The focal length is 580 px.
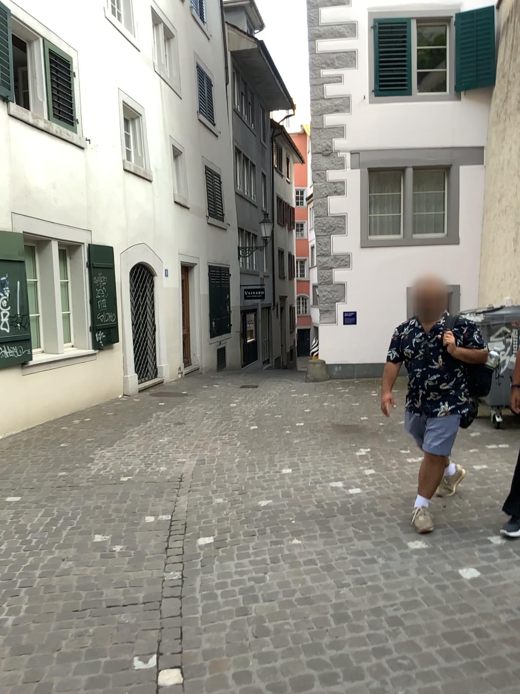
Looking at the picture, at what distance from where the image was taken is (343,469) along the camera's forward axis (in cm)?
497

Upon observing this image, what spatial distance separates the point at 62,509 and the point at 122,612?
1.77 meters

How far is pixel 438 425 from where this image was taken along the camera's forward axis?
3.74 meters

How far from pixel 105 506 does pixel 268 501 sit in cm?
128

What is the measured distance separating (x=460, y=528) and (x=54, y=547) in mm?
2601

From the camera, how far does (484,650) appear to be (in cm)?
234

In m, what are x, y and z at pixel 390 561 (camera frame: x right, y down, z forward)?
(0.73, 1.24, 3.23)

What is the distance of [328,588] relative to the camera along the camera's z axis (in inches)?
117

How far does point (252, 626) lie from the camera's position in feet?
8.79

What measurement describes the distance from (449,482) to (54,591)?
9.06 ft

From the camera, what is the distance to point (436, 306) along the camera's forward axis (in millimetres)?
3703

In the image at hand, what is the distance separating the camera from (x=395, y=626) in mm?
2576

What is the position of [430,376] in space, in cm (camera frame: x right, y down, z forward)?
(112, 24, 374)

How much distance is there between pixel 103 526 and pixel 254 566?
1353 mm

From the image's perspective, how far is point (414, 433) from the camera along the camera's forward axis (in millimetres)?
3773

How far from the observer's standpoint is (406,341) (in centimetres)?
385

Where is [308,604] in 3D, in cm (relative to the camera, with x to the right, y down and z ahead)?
(25, 130, 283)
